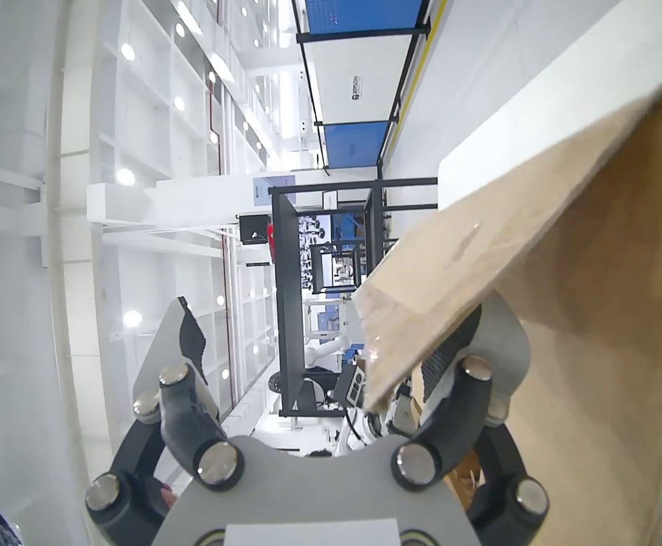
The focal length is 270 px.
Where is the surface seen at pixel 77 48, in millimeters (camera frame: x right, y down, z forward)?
(-2935, -2605, 2703)

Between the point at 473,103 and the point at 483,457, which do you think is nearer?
the point at 483,457

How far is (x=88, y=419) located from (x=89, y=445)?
35.0 cm

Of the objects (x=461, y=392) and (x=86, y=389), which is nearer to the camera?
(x=461, y=392)

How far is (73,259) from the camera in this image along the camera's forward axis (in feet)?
10.099

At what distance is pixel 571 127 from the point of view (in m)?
0.266

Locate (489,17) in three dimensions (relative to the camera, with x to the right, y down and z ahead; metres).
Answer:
(0.837, -1.351, 1.276)

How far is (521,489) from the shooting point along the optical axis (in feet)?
0.208

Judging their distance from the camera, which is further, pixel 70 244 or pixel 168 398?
pixel 70 244

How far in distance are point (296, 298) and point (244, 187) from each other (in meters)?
3.090

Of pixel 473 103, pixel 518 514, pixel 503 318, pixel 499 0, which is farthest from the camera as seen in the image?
pixel 473 103

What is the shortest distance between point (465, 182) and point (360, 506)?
0.604 metres

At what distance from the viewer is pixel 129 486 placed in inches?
2.43

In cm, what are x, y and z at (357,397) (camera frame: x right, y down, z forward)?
(4.2, 20.6, 43.2)

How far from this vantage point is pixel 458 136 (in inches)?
69.68

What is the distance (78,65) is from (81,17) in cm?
58.6

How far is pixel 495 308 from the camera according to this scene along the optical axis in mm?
83

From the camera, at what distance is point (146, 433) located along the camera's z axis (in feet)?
0.240

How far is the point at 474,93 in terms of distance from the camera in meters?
1.527

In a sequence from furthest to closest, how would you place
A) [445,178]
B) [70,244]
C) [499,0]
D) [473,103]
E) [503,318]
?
[70,244], [473,103], [499,0], [445,178], [503,318]

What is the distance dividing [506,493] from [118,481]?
0.097m

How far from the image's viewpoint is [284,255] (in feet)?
2.867

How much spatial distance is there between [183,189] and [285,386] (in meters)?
3.743
